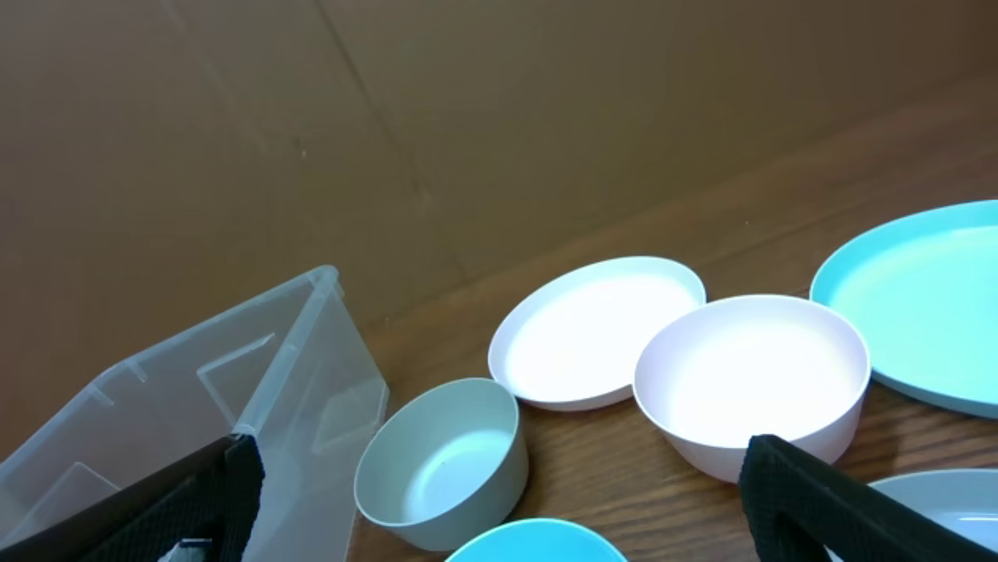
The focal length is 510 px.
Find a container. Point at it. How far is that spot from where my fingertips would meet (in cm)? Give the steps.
Where the fingertips would meet: pixel (493, 465), depth ≈ 9.5 cm
Container: pixel (237, 387), depth ≈ 49.9 cm
Forward = object depth - fingertip depth = 49.9 - 9.5 = 40.4 cm
Right of the fingertips ≈ -25.4 cm
Down from the fingertips ≈ 7.3 cm
Total distance = √(forward² + right² + down²) = √(40.4² + (-25.4)² + 7.3²) = 48.3 cm
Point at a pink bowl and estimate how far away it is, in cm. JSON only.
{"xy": [753, 369], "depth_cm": 31.5}
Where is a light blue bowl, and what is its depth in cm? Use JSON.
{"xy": [532, 539], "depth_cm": 24.4}
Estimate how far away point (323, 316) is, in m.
0.40
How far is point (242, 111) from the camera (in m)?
0.56
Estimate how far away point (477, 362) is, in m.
0.47
